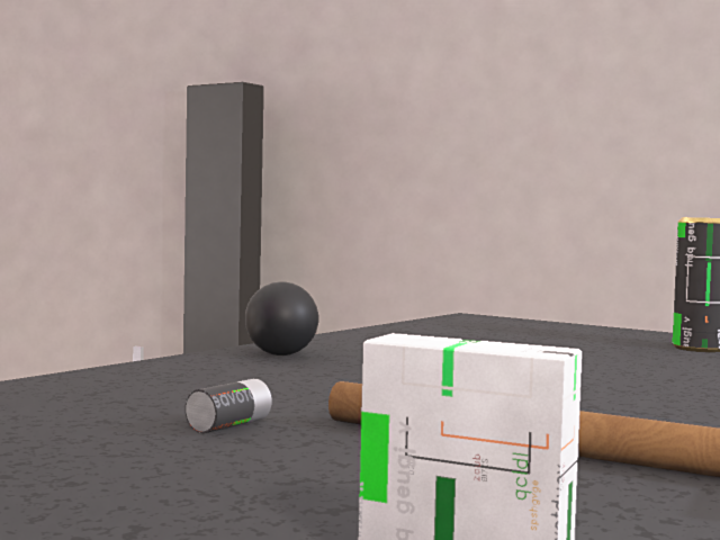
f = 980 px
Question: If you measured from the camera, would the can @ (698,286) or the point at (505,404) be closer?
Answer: Pretty sure it's the point at (505,404).

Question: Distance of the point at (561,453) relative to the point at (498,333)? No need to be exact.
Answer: Approximately 758mm.

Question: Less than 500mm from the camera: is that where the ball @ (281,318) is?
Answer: Nope

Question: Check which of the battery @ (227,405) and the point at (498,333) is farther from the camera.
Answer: Looks like the point at (498,333).

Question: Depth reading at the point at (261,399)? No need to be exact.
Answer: That's 605mm.

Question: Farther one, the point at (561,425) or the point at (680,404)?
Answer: It would be the point at (680,404).

